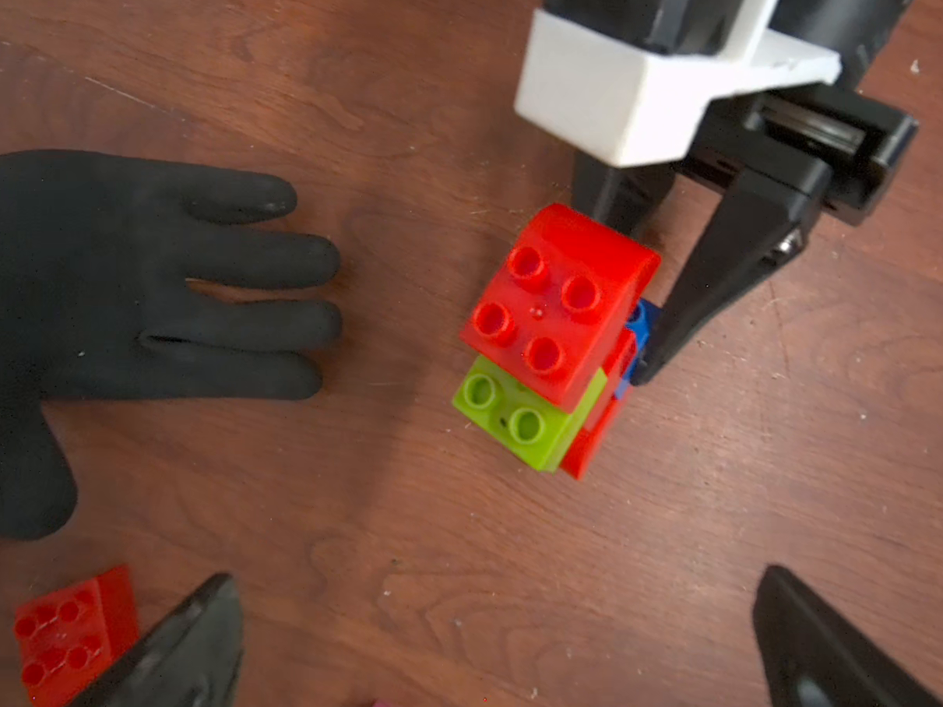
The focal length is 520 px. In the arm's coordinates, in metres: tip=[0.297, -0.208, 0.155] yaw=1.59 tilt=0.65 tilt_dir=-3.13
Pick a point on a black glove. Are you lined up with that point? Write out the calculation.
Black glove: pixel (90, 308)
Spot straight below the gripper: (501, 464)
Offset right in the image ≈ -0.170 m
Offset up in the image ≈ 0.062 m
Image right, in the arm's axes = (cos(yaw), sin(yaw)) = (cos(1.59), sin(1.59)) = (-0.019, 1.000)
Image up, in the arm's axes = (-sin(yaw), cos(yaw)) = (-1.000, -0.019)
Move = offset right · image right + offset up · image up = -0.170 · (-0.019, 1.000) + 0.062 · (-1.000, -0.019) = (-0.059, -0.171) m
Target = tip + move = (0.297, -0.208) + (-0.059, -0.171) = (0.238, -0.379) m
Length of the move = √((-0.059)² + (-0.171)²) = 0.181 m
Lined up (within 0.02 m)? 0.181 ≥ 0.02, so no
